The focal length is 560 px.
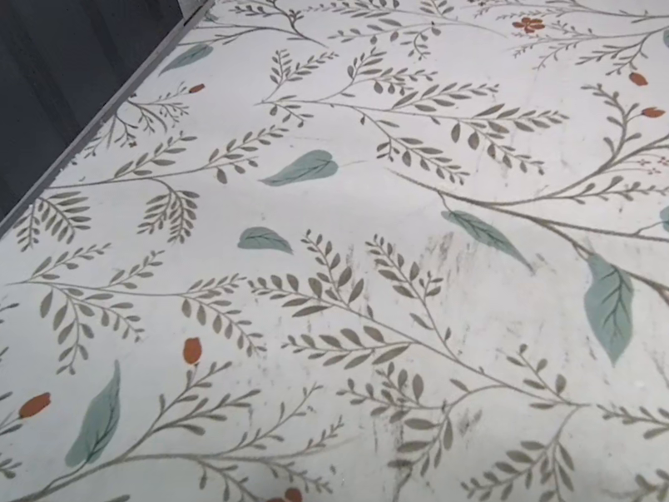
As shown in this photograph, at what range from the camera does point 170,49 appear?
0.32m

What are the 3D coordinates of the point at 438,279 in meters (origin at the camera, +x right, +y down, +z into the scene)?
(0.036, 0.009, 0.189)

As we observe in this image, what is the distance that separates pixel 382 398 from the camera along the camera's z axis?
0.17 meters

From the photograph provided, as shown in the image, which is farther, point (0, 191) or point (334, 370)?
point (0, 191)

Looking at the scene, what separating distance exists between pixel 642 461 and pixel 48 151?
0.34 metres

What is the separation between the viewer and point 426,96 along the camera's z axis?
25.8 cm

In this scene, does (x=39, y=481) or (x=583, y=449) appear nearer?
(x=583, y=449)

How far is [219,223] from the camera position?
22.6 cm

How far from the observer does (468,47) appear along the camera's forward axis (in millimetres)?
280

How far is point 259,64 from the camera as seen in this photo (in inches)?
11.75

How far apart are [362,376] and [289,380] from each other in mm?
23

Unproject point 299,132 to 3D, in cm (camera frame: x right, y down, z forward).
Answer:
(-1.4, -4.9, 25.6)

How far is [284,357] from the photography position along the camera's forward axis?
0.18 m

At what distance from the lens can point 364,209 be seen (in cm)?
21.7

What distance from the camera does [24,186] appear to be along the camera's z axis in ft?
1.11

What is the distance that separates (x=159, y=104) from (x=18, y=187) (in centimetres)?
10.8

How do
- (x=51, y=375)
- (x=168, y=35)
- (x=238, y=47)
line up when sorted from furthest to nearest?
(x=168, y=35), (x=238, y=47), (x=51, y=375)

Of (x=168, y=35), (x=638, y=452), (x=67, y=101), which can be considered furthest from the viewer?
(x=168, y=35)

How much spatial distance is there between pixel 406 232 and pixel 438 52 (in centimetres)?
11.7

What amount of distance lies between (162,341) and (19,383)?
1.84 inches

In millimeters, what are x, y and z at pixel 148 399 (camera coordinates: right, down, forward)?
(-57, 44, 179)

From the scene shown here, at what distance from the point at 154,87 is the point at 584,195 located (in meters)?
0.21

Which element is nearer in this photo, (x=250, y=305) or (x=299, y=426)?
(x=299, y=426)
